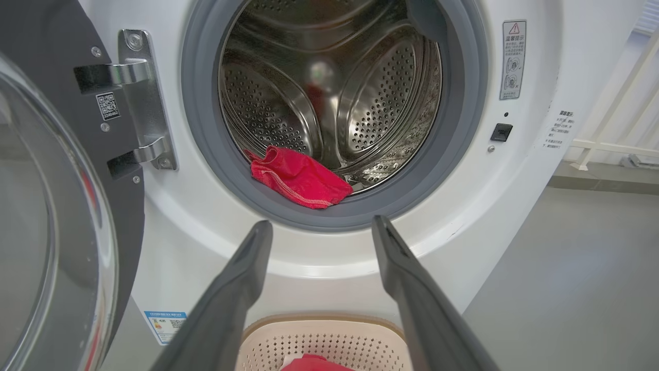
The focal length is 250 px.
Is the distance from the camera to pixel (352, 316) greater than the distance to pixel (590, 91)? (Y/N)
Y
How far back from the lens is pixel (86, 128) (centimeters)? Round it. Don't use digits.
Seventeen centimetres
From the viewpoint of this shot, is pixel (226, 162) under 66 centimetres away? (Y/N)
Y
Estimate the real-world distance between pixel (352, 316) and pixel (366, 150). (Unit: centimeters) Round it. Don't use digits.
Forty-one centimetres
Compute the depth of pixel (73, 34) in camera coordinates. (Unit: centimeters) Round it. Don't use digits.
Sixteen centimetres
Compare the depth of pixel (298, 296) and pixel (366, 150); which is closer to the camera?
Pixel (298, 296)
